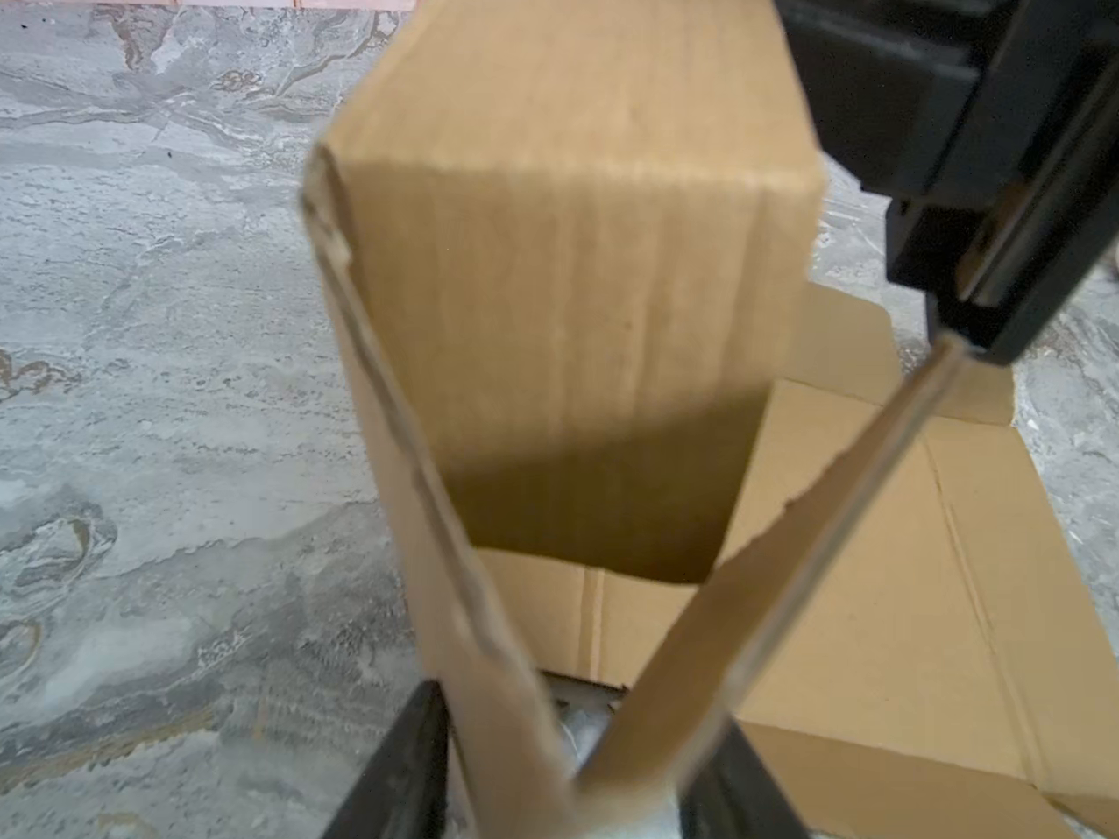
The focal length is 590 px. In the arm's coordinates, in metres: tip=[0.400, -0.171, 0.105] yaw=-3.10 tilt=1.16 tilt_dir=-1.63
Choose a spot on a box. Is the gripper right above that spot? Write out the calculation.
Box: pixel (562, 191)
Going straight down, the gripper lands at: (484, 786)
Offset right in the image ≈ -0.014 m, after correcting for the viewing angle (in raw pixels, the point is right of the landing spot)
Offset up in the image ≈ 0.026 m
Image right, in the arm's axes = (cos(yaw), sin(yaw)) = (cos(-3.10), sin(-3.10)) = (-0.999, -0.042)
Image up, in the arm's axes = (-sin(yaw), cos(yaw)) = (0.042, -0.999)
Move = offset right × image right + offset up × image up = -0.014 × (-0.999, -0.042) + 0.026 × (0.042, -0.999) = (0.015, -0.025) m
Target = tip + move = (0.400, -0.171) + (0.015, -0.025) = (0.415, -0.196) m
Distance to move = √(0.015² + (-0.025)²) = 0.029 m
Lined up (within 0.02 m)? 0.029 ≥ 0.02, so no
